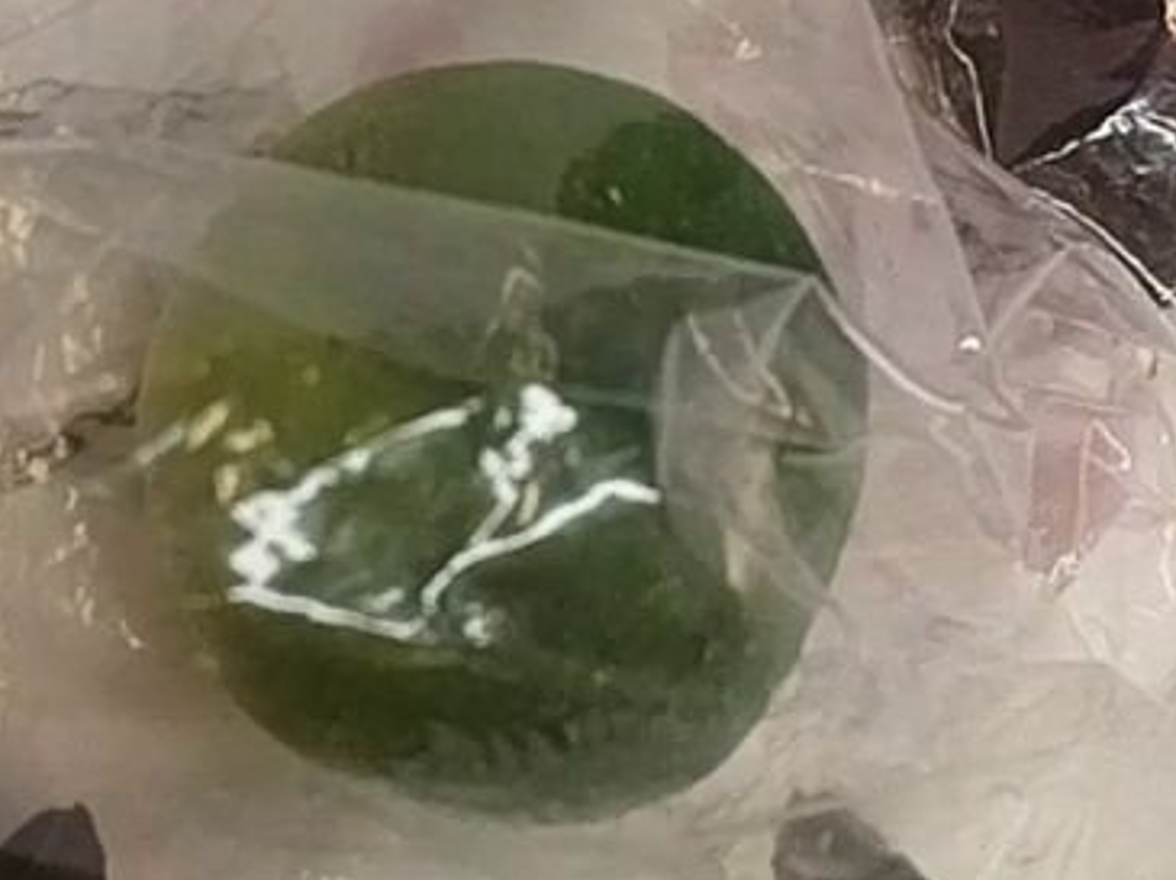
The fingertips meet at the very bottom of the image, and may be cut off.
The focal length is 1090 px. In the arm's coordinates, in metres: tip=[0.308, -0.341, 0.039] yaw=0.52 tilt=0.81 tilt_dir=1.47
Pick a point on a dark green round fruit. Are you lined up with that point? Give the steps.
Dark green round fruit: at (455, 585)
Where the gripper would land if lowered straight down: (303, 798)
Gap right in the picture: about -0.001 m
Gap up in the picture: about 0.027 m
Picture right, in the arm's axes = (cos(yaw), sin(yaw)) = (cos(0.52), sin(0.52)) = (0.868, 0.497)
Picture up, in the arm's axes = (-sin(yaw), cos(yaw)) = (-0.497, 0.868)
Move = gap right * picture right + gap up * picture up = -0.001 * (0.868, 0.497) + 0.027 * (-0.497, 0.868) = (-0.014, 0.023) m
Goal = tip + move = (0.308, -0.341) + (-0.014, 0.023) = (0.294, -0.318) m
Length of the move = sqrt((-0.014)^2 + 0.023^2) = 0.027 m
Lined up (within 0.02 m)? 0.027 >= 0.02, so no
